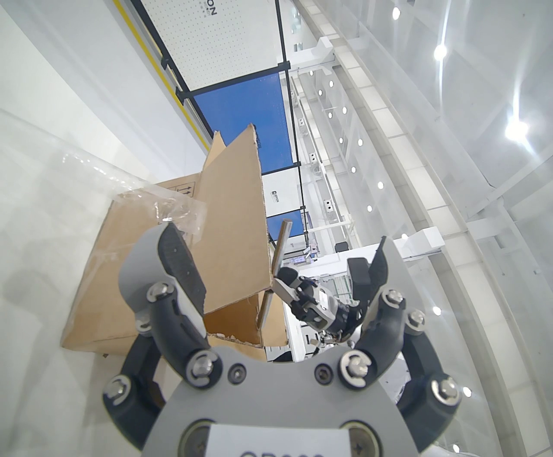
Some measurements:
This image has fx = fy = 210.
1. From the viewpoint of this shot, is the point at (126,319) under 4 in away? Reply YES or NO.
NO.
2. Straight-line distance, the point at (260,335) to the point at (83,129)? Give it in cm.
Close to 50.5 cm.
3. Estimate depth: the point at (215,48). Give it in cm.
175.2 cm.
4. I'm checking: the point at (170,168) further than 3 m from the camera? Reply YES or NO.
NO.
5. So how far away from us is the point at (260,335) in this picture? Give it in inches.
Depth: 18.2 in.
